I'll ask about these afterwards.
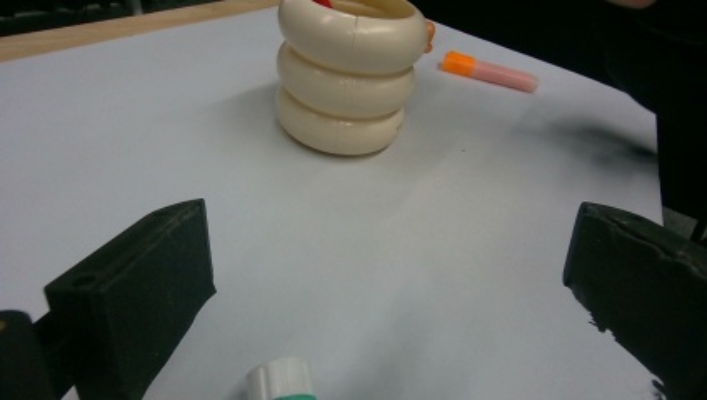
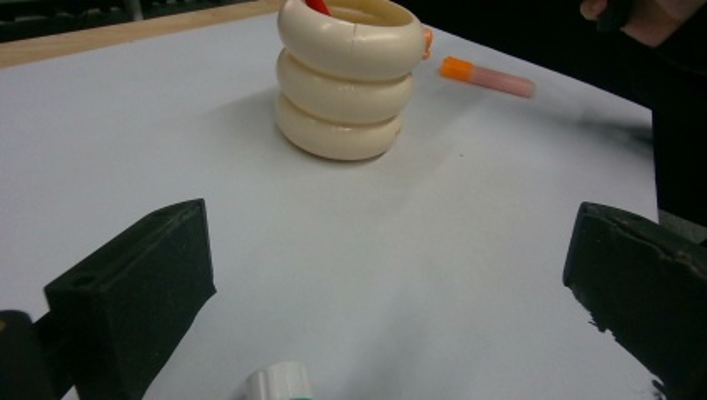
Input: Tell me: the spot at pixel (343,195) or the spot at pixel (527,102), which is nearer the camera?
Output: The spot at pixel (343,195)
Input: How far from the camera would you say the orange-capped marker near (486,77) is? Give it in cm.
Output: 43.6 centimetres
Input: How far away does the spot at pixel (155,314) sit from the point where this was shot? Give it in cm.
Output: 6.9 centimetres
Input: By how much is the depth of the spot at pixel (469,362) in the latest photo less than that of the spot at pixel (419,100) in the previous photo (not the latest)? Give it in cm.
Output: 19.2 centimetres
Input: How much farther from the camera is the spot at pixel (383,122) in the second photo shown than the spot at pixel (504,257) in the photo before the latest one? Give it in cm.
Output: 3.6 centimetres
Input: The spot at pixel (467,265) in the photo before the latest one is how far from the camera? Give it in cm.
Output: 21.8 centimetres
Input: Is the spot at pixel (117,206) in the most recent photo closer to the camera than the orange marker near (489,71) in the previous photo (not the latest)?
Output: Yep
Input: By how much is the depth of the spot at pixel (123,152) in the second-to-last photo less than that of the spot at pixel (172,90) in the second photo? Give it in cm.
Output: 7.2 centimetres
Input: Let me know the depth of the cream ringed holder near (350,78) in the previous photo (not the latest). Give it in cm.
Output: 23.3 centimetres
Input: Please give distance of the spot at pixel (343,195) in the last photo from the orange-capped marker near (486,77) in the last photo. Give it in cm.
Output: 28.9 centimetres
